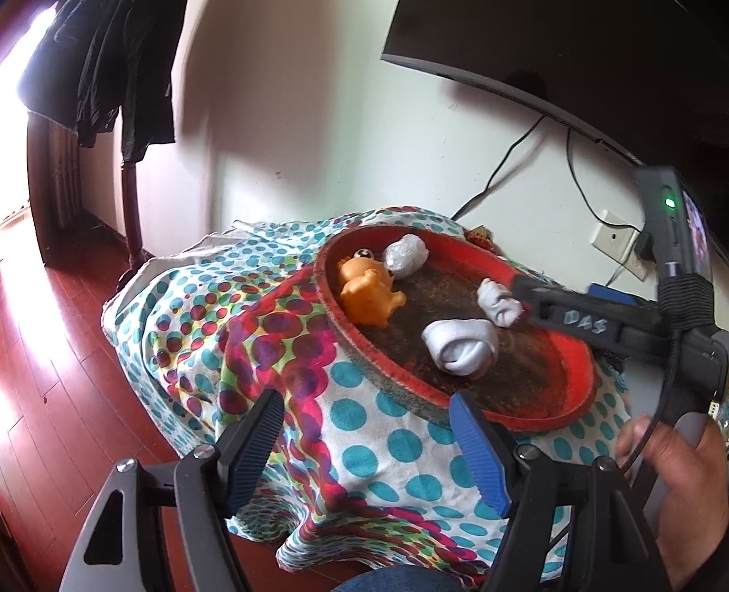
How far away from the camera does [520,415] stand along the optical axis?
211 mm

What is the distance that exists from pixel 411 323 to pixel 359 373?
0.089 meters

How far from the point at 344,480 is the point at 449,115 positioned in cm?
60.8

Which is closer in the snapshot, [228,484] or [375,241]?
[228,484]

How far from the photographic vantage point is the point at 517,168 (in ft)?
1.575

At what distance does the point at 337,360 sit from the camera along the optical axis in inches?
8.71

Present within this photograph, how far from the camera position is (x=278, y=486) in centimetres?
30.9

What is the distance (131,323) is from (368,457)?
1.323 feet

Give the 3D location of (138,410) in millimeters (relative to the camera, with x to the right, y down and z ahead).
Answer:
(-665, 321, 616)

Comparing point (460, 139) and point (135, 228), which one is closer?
point (460, 139)

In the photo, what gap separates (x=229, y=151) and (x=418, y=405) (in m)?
0.844

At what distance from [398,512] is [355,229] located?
303 millimetres

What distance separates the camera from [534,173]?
0.469m

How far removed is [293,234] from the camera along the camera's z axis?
66.2cm

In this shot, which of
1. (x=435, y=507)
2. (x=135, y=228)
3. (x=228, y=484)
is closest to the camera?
(x=228, y=484)

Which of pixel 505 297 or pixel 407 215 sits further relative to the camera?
pixel 407 215

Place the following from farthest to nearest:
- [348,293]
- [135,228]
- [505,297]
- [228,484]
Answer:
[135,228], [505,297], [348,293], [228,484]

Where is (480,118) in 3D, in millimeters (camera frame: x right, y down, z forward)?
(225, -351, 464)

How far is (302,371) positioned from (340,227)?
1.419ft

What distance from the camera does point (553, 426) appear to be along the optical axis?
0.518 feet

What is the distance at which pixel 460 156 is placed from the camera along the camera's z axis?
51.7 cm

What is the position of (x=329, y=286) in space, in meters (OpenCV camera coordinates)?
(-0.029, -0.008, 0.244)

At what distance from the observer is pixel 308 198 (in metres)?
0.693
